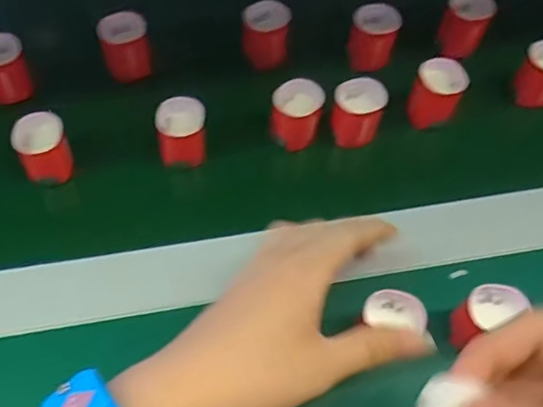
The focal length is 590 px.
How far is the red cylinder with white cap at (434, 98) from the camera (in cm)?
39.9
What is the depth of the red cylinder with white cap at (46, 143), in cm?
37.2
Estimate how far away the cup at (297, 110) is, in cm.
38.8
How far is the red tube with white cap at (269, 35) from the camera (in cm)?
40.9
